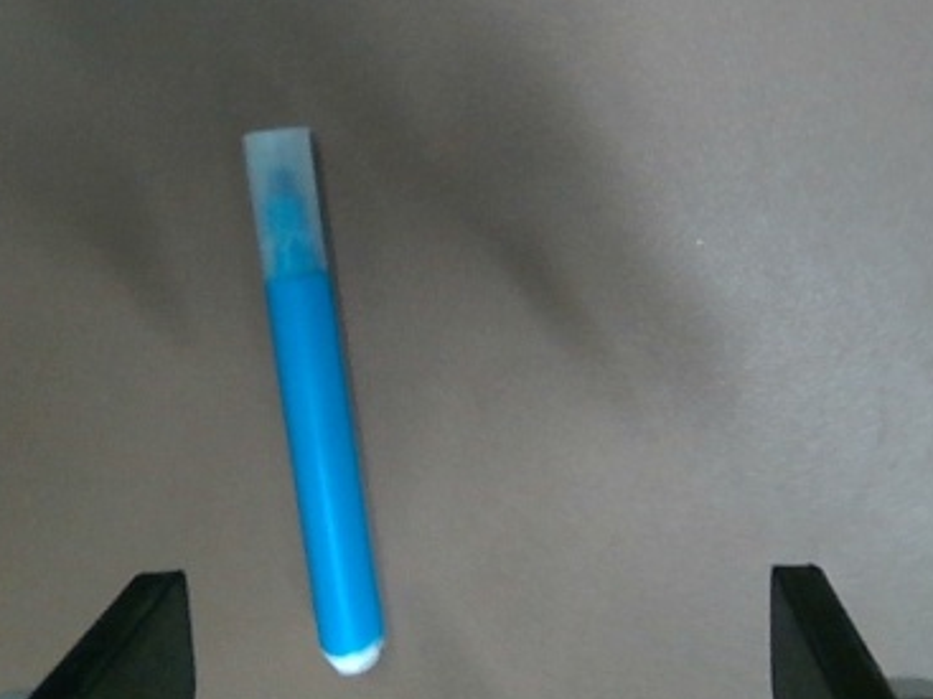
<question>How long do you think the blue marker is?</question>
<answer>approximately 13.1 cm</answer>
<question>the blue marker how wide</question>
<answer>approximately 1.5 cm</answer>
